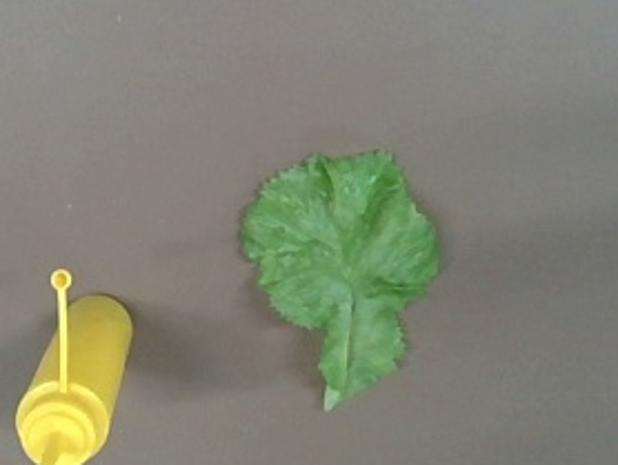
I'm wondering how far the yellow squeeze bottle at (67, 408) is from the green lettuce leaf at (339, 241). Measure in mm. 293 millimeters.
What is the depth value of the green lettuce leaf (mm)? 544 millimeters.
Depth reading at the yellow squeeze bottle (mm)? 288 millimeters.
